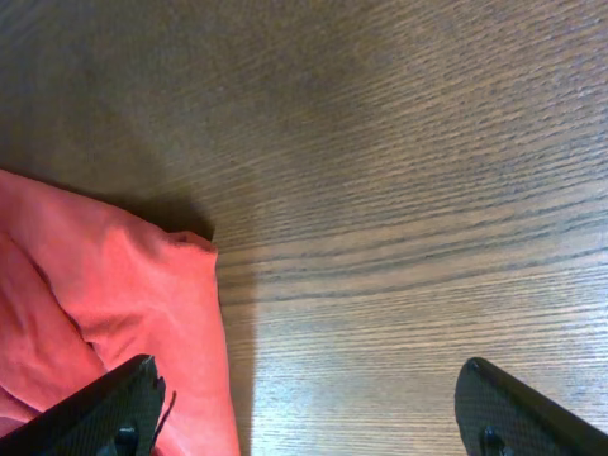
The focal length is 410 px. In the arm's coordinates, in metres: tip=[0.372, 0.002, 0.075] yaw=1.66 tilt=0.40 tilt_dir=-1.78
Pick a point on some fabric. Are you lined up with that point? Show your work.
Fabric: pixel (56, 289)
Spot straight below the gripper: (385, 253)
Error right in the picture ~ -0.160 m
Error up in the picture ~ -0.033 m
Picture right, in the arm's axes = (cos(yaw), sin(yaw)) = (cos(1.66), sin(1.66)) = (-0.089, 0.996)
Picture up, in the arm's axes = (-sin(yaw), cos(yaw)) = (-0.996, -0.089)
Move = error right * picture right + error up * picture up = -0.160 * (-0.089, 0.996) + (-0.033) * (-0.996, -0.089) = (0.047, -0.156) m
New position = tip + move = (0.372, 0.002) + (0.047, -0.156) = (0.419, -0.154) m
Distance to move = sqrt(0.047**2 + (-0.156)**2) = 0.163 m
Lined up (within 0.02 m)? 0.163 >= 0.02, so no
